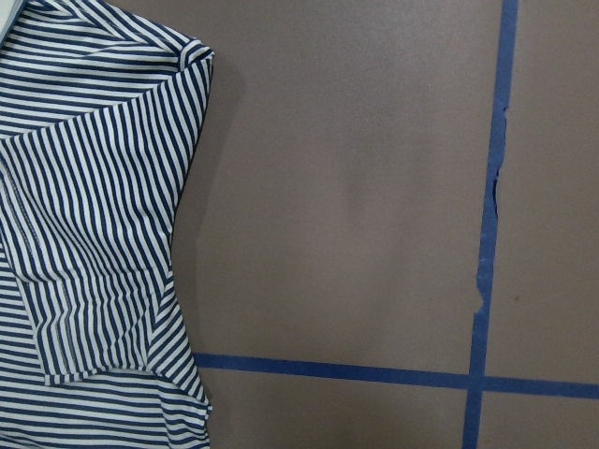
**Question:** Find the real distance, not the image one, between the spot at column 77, row 271 and the spot at column 460, row 39. (Unit: cm)
**Answer:** approx. 29.1 centimetres

**Question:** What's the z-distance of the spot at column 77, row 271 from the camera in cm?
**Answer:** approx. 28.9 centimetres

**Question:** Can you measure the spot at column 211, row 65 to the spot at column 136, row 28 in cm?
**Answer:** approx. 5.6 centimetres

**Question:** Could you work out the distance between the spot at column 174, row 37 and the spot at column 191, row 240 in cm?
**Answer:** approx. 13.0 centimetres

**Question:** From the camera, how far is the spot at column 174, row 37 in cm?
**Answer:** approx. 27.3 centimetres

**Question:** how far away is the spot at column 42, row 133 from the camera in this shot
(Unit: cm)
**Answer:** approx. 28.2 centimetres

**Question:** At what distance from the camera does the spot at column 191, row 240 appear in cm?
**Answer:** approx. 28.6 centimetres

**Question:** Can you tell if the spot at column 136, row 28 is more than 40 centimetres away from the camera? Yes or no?
**Answer:** no

